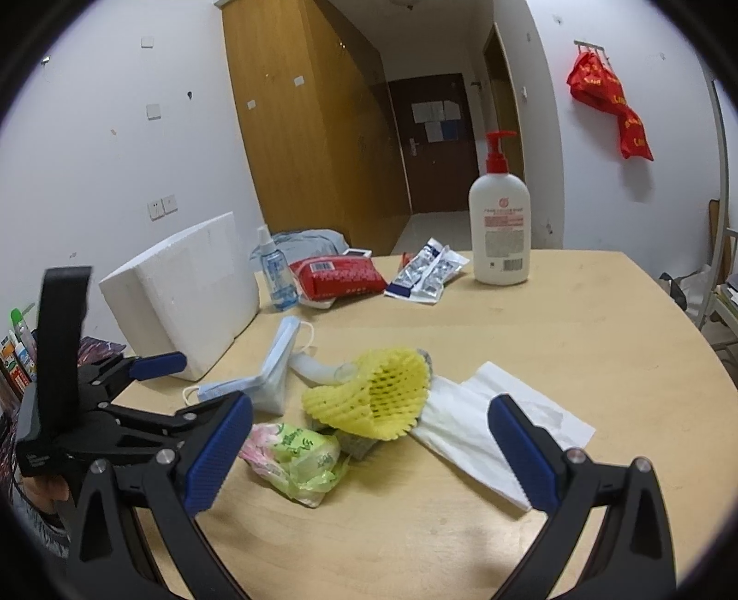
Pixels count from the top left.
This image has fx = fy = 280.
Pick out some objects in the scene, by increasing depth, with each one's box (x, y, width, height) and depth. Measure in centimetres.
- yellow foam fruit net: [302, 348, 128, 93]; 15.3 cm
- green plastic bag: [239, 423, 109, 85]; 15.5 cm
- white paper napkin: [411, 362, 184, 148]; 17.6 cm
- blue face mask: [183, 316, 118, 99]; 21.5 cm
- white pump bottle: [469, 131, 62, 154]; 29.0 cm
- white foam box: [99, 213, 160, 168]; 29.4 cm
- red wipes package: [290, 256, 97, 45]; 35.7 cm
- clear blue spray bottle: [258, 225, 40, 87]; 39.4 cm
- wooden wardrobe: [222, 0, 188, 255]; 126.3 cm
- brown door: [389, 73, 90, 140]; 306.9 cm

